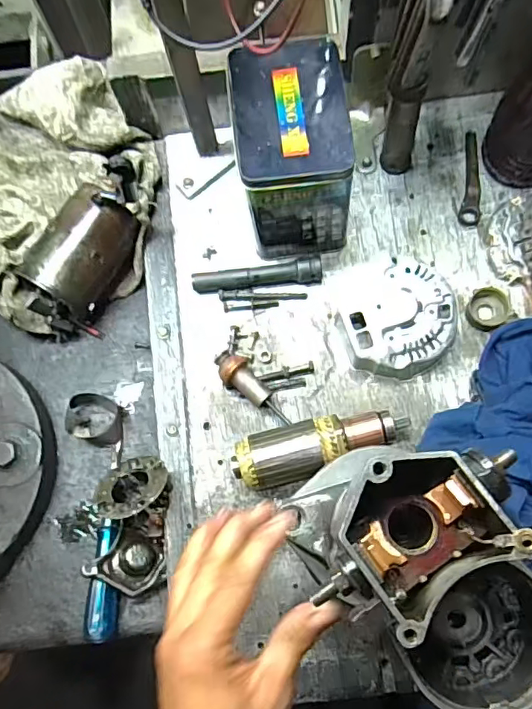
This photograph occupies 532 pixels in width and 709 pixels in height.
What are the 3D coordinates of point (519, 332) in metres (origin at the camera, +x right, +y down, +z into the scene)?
(0.229, -0.018, 0.475)

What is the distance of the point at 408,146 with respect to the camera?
54.7cm

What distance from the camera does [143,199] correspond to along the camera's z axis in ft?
1.903

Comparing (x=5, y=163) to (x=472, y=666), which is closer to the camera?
(x=472, y=666)

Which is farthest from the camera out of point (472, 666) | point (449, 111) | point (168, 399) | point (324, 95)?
point (449, 111)

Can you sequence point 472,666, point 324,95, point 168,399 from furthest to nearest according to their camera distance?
point 168,399 → point 324,95 → point 472,666

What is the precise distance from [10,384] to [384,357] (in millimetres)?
366

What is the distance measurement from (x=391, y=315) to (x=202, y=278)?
0.618 feet

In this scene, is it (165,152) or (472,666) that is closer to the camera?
(472,666)

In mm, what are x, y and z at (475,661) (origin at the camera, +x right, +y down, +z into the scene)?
(116, 171, 266)

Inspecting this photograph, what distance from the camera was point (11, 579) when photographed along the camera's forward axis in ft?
1.643

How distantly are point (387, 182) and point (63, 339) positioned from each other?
14.85 inches

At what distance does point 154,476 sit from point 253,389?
4.87 inches

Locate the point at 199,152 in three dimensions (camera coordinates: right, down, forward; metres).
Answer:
(-0.068, -0.204, 0.596)

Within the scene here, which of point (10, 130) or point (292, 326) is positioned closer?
point (292, 326)

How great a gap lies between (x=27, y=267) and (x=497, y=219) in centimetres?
45.5

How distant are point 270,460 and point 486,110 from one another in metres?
0.439

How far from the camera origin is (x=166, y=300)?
1.842 ft

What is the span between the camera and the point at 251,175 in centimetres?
44.6

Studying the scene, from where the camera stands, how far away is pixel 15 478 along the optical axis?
50.1 centimetres

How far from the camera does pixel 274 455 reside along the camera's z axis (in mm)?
446

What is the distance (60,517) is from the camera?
1.699 ft

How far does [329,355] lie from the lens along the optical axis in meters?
0.522
